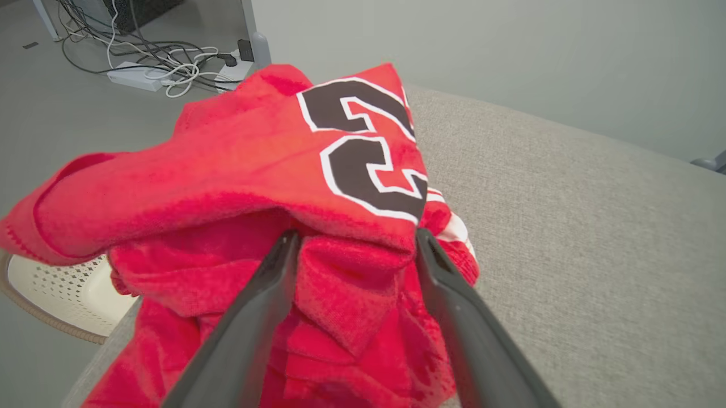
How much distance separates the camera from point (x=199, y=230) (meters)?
0.098 metres
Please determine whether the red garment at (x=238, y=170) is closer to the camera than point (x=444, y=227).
Yes
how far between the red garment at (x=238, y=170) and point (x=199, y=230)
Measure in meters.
0.029 metres
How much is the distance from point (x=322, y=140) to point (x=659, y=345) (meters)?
0.214 metres
